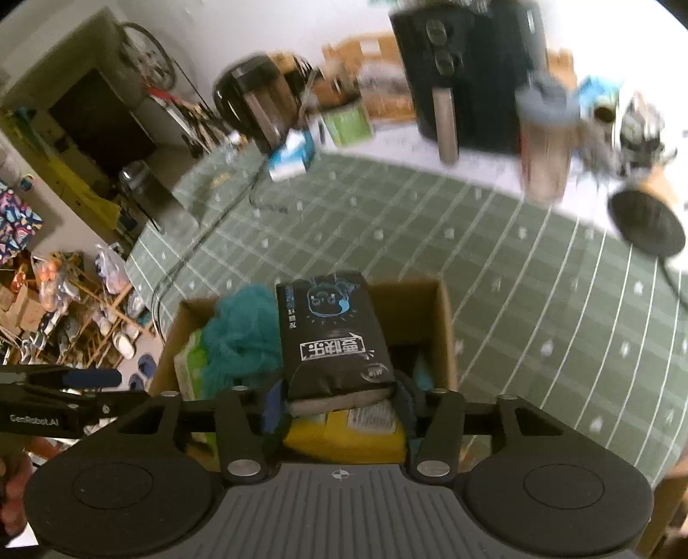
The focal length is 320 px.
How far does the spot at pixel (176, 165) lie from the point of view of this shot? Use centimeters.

It's 290.6 cm away.

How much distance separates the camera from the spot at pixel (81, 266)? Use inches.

60.4 in or so.

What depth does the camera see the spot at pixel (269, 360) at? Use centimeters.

20.9 cm.

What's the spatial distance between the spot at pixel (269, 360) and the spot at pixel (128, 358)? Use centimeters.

Roughly 201.5 cm in a straight line.

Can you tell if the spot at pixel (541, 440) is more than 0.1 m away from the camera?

nope

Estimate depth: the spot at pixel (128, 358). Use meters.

Estimated at 1.712 m.

